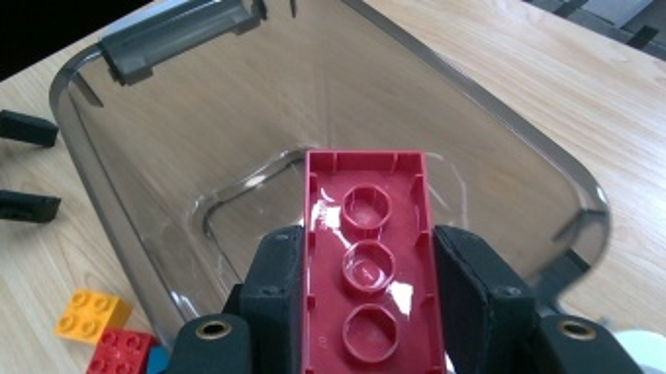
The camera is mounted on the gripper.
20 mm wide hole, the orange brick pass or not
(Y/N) N
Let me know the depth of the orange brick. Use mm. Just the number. 263
